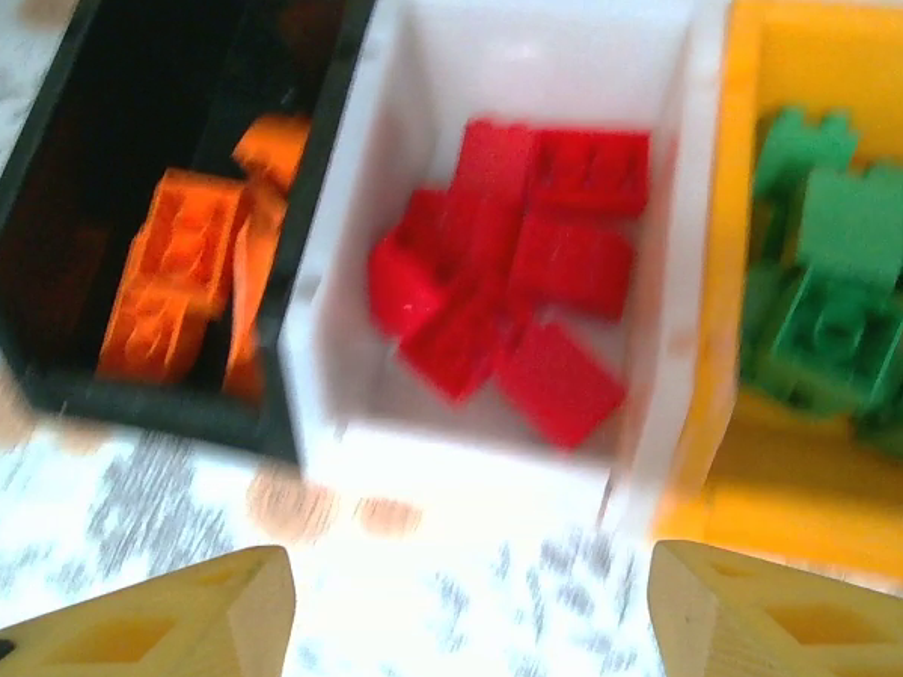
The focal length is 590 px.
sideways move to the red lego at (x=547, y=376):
right: 2.9 centimetres
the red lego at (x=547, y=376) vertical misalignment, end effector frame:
down: 2.6 centimetres
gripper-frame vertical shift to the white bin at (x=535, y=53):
up: 7.8 centimetres
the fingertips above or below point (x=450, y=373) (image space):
below
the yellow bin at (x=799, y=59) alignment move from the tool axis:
right: 11.5 centimetres, up: 7.6 centimetres
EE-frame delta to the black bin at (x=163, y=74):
left: 13.2 centimetres, up: 7.2 centimetres, forward: 21.4 centimetres
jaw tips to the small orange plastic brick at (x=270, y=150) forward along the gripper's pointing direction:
19.5 centimetres
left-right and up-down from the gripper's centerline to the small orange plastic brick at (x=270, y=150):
left: 8.3 centimetres, up: 4.2 centimetres
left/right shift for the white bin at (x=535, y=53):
right: 2.7 centimetres
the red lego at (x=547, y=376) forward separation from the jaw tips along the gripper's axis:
11.6 centimetres
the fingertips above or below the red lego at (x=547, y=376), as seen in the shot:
below
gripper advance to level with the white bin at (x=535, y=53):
17.7 centimetres
